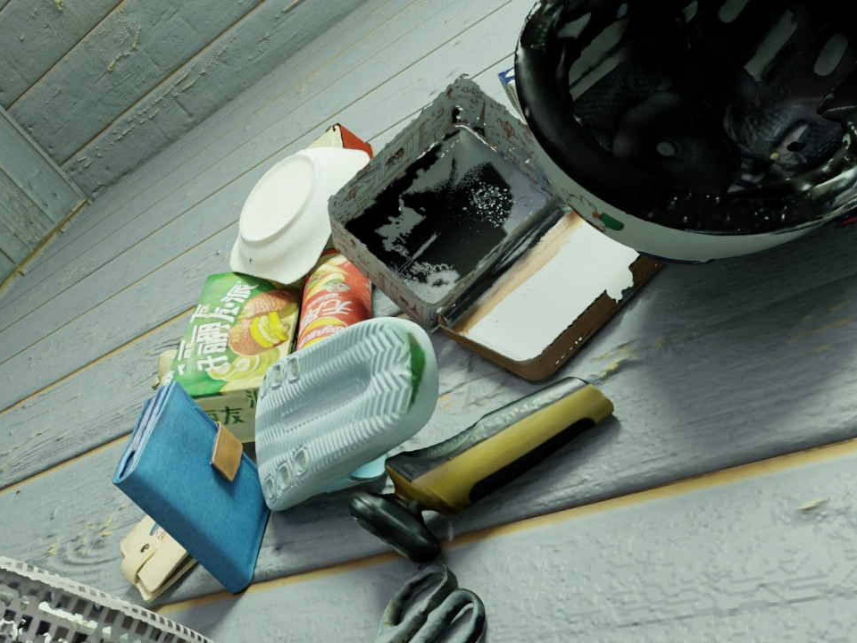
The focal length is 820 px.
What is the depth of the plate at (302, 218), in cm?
85.7
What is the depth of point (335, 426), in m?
0.539
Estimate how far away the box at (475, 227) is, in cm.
65.7
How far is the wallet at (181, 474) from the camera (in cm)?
61.2
